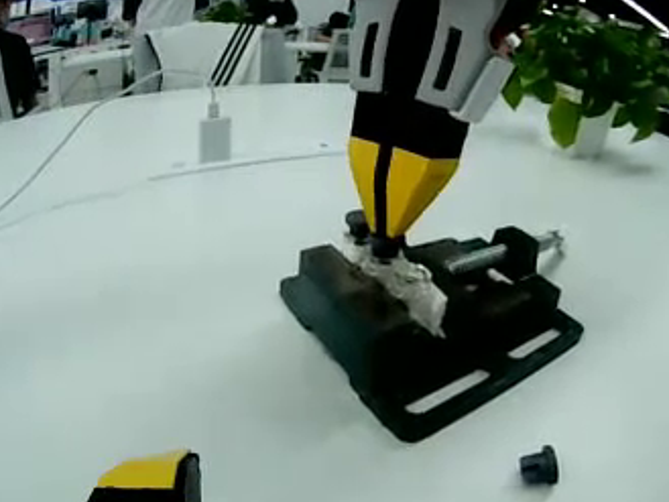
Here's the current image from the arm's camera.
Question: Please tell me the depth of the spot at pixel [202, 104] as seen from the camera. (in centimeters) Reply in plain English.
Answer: In this image, the depth of the spot at pixel [202, 104] is roughly 80.8 cm.

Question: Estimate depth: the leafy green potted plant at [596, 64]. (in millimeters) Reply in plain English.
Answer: From where the picture was taken, the leafy green potted plant at [596, 64] is about 591 mm away.

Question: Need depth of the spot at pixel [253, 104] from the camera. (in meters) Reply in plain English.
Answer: In camera coordinates, the spot at pixel [253, 104] has a depth of 0.809 m.

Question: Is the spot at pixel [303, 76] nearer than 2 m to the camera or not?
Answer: No.

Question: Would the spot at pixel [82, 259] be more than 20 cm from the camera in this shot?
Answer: Yes.

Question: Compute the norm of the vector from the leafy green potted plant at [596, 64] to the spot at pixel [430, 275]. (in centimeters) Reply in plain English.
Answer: A straight line from the leafy green potted plant at [596, 64] to the spot at pixel [430, 275] would be 64.5 cm long.

